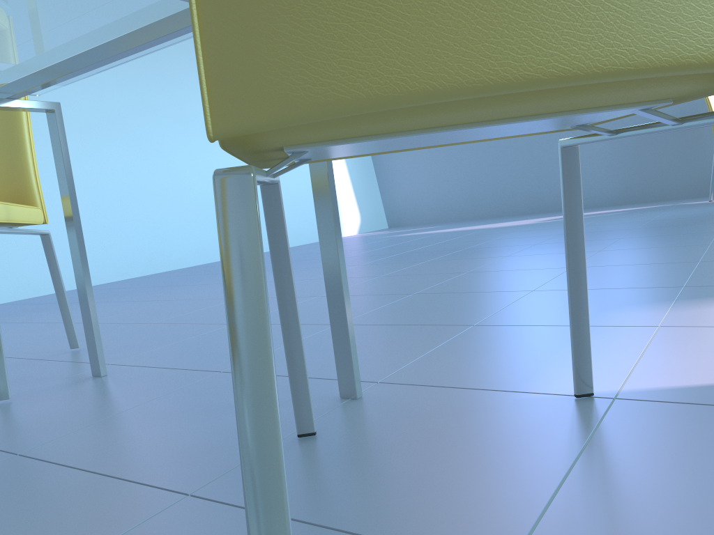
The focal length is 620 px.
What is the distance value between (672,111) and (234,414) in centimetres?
469

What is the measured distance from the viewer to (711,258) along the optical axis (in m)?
1.76

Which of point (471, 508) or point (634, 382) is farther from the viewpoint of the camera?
point (634, 382)

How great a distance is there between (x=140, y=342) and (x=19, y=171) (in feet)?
1.66

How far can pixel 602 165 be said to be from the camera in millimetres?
4932

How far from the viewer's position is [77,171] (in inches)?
141

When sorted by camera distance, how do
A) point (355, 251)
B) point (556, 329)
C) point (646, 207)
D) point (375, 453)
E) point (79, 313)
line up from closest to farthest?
1. point (375, 453)
2. point (556, 329)
3. point (79, 313)
4. point (355, 251)
5. point (646, 207)

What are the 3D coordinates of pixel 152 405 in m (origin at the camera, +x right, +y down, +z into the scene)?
(-0.34, 0.23, 1.01)

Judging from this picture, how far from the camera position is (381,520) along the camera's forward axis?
0.56m

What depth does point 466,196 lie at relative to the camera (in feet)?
18.4

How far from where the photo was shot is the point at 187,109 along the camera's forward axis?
4250mm

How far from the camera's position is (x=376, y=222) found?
5.96 metres

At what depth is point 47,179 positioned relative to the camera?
3443 mm

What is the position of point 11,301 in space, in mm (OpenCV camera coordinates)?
(-1817, 182, 3252)

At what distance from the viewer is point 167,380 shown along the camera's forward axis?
1166 mm

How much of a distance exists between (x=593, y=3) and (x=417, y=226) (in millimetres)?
5483

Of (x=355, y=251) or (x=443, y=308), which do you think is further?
(x=355, y=251)

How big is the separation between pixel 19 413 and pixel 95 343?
216 millimetres

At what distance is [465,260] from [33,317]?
1.74 meters

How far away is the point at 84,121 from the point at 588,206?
12.4ft

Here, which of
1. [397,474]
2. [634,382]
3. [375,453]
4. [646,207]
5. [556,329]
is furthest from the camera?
[646,207]

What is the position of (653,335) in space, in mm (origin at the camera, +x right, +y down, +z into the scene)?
(505, 116, 1052)
